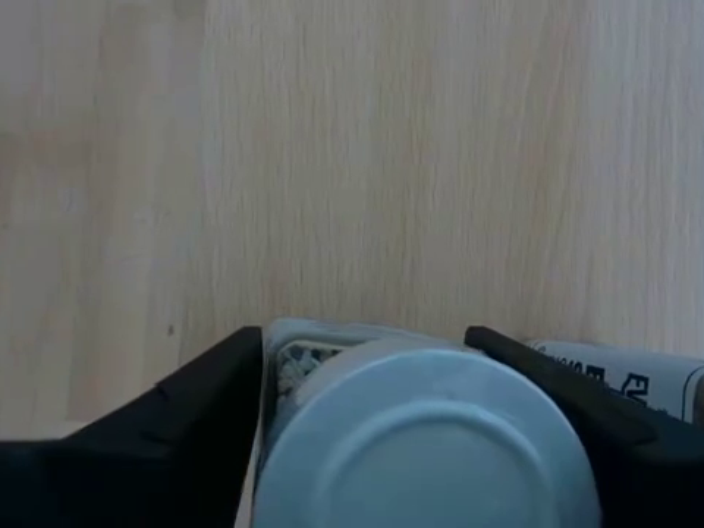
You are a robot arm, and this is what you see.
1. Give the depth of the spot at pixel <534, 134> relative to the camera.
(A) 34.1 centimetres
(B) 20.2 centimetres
B
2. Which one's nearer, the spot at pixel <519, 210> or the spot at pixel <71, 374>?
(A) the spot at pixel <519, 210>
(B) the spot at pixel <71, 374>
A
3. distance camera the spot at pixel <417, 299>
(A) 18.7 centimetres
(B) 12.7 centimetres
A
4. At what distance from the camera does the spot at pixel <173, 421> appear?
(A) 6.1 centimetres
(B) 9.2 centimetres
A
